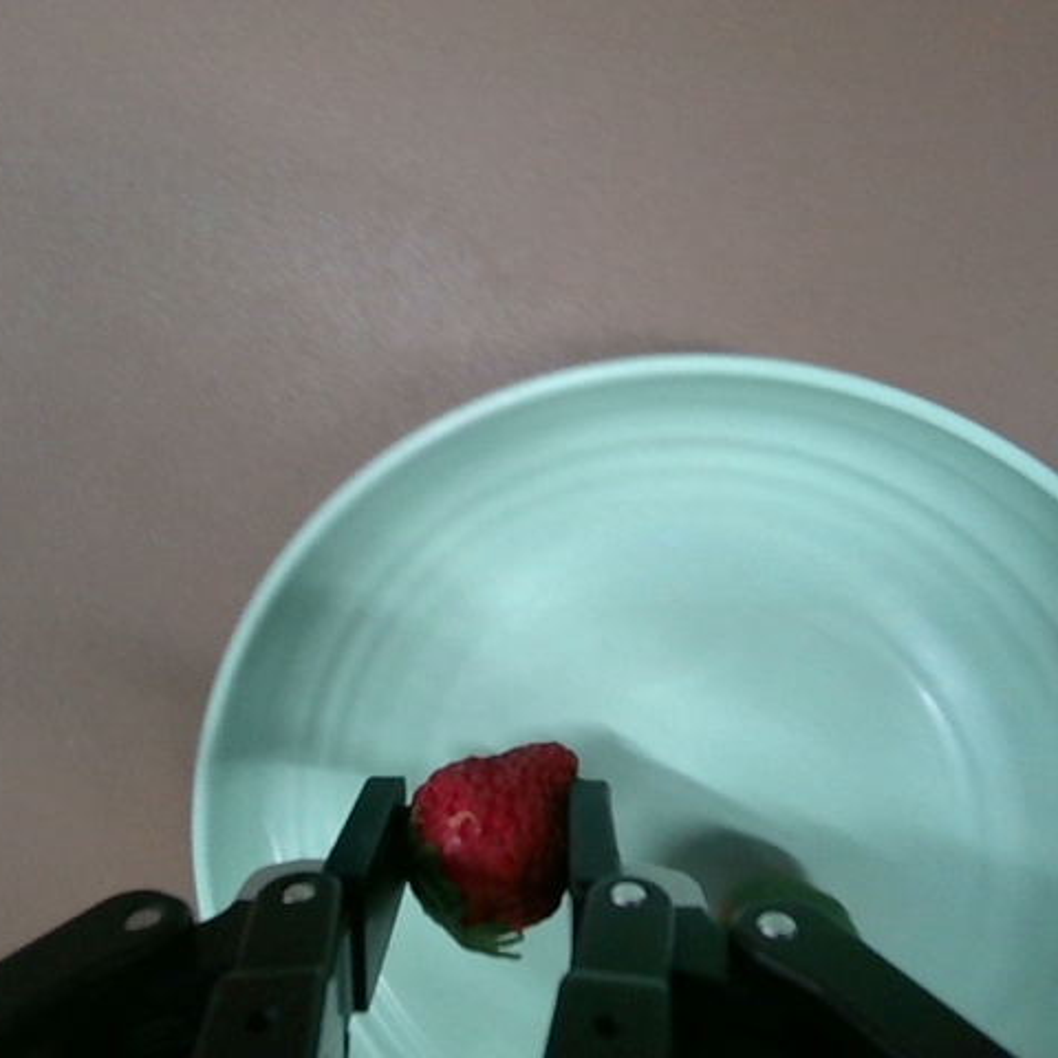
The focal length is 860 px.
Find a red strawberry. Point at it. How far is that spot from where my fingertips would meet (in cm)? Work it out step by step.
Where the fingertips would meet: pixel (484, 861), depth ~ 16.4 cm
Red strawberry: pixel (490, 869), depth ~ 13.5 cm
Forward = object depth - fingertip depth = 13.5 - 16.4 = -2.9 cm
Right of the fingertips ~ 0.3 cm
Down from the fingertips ~ -1.0 cm
Straight-line distance = sqrt(forward**2 + right**2 + down**2) = sqrt((-2.9)**2 + 0.3**2 + (-1.0)**2) = 3.1 cm
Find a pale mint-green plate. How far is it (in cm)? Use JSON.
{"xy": [832, 629], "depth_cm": 17.1}
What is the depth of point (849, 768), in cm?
17.3
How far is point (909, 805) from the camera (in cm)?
17.1
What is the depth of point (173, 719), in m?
0.204
